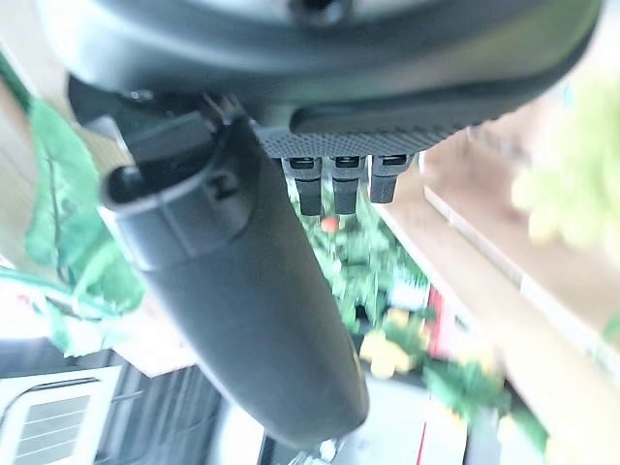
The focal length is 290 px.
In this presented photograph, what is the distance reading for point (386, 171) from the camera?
0.141 metres

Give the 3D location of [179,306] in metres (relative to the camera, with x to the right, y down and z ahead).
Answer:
(-0.027, 0.014, 0.061)

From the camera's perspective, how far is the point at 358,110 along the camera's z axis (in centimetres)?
6.2

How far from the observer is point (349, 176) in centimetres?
15.5

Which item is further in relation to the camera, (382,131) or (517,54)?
(382,131)

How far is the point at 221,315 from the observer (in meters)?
0.064

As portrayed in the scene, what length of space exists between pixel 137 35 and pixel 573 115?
23.4 cm

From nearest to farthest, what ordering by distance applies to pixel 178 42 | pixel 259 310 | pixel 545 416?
pixel 178 42
pixel 259 310
pixel 545 416

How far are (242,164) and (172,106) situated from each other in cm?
1.5

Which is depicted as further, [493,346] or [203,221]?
[493,346]

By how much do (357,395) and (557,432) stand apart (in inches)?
7.72

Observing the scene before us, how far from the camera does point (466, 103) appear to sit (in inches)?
2.20

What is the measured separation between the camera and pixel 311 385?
0.266 feet

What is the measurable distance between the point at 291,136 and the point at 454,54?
4.7cm

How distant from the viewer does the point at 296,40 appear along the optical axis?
0.045m

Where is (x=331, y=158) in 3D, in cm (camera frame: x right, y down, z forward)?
(1.1, -3.8, 13.5)

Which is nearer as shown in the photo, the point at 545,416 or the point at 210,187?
the point at 210,187

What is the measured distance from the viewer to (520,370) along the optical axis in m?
0.221

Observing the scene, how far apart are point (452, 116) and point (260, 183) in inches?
1.65

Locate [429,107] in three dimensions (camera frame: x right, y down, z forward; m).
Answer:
(0.024, -0.027, 0.058)

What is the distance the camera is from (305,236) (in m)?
0.077

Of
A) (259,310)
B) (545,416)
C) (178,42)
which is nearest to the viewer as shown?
(178,42)
